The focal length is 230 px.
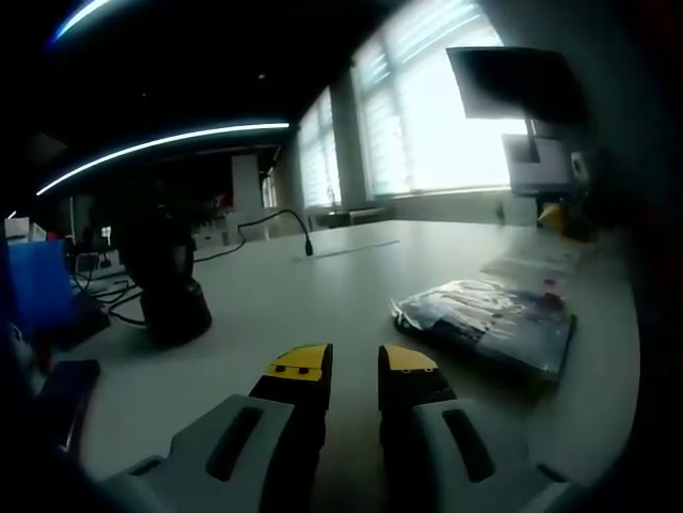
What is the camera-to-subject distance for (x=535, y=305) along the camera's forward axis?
0.490 ft

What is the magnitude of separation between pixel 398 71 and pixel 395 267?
2.047 meters

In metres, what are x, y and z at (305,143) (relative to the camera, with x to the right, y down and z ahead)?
(-0.772, -1.948, 3.810)

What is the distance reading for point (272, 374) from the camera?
0.080 m

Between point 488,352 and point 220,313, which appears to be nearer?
point 488,352

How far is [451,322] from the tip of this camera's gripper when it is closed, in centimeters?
9.4

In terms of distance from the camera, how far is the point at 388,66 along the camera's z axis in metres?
1.631

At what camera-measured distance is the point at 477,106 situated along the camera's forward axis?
65.9cm

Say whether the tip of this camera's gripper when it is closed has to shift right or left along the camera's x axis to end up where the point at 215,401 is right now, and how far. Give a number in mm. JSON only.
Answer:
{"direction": "left", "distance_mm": 90}

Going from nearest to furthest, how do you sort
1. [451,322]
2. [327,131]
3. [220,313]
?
[451,322] < [220,313] < [327,131]

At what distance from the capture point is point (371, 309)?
0.253 m

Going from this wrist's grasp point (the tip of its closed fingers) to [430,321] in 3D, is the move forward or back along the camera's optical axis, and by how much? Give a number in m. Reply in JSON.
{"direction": "forward", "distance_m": 0.051}

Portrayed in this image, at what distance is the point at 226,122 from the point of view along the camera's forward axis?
293.0 centimetres

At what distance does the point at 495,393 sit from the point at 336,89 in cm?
324.6

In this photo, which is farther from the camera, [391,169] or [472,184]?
[391,169]

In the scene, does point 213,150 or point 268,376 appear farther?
point 213,150

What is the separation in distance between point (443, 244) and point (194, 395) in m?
0.597

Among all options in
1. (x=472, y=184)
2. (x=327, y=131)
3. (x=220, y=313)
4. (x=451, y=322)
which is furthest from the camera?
(x=327, y=131)

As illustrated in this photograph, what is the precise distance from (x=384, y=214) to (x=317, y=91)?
243.7 cm

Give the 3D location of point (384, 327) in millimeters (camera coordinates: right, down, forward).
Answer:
(36, 75, 208)

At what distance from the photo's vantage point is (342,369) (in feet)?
0.497

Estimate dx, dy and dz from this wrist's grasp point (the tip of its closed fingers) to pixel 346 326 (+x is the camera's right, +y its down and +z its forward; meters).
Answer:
(0.001, 0.027, 0.096)

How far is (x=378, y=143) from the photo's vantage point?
2100 mm

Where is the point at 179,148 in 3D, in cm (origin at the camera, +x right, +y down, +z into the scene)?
(-294.5, -178.0, 286.0)

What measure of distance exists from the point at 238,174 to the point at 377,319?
16.825 ft

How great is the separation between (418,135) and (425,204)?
0.583 m

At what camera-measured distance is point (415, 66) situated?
138.0 centimetres
